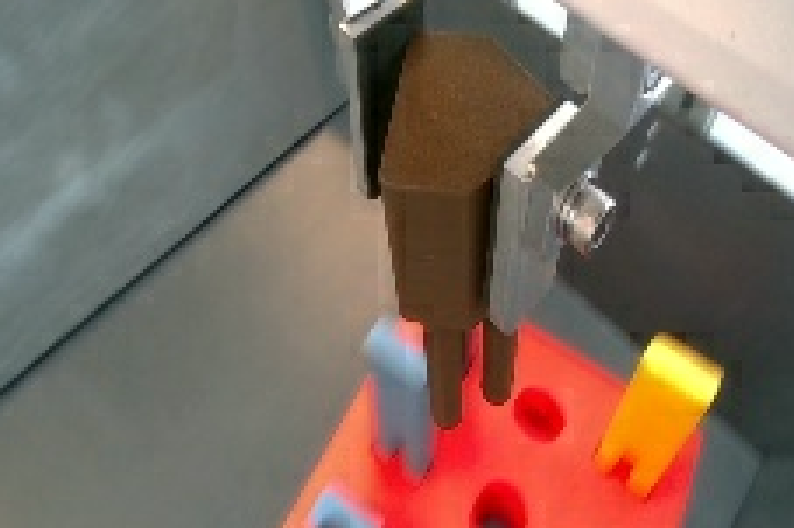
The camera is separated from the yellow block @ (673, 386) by 30.4 centimeters.
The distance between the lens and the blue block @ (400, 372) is 30.5 centimeters.
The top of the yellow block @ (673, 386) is 14.9 centimeters above the work surface.
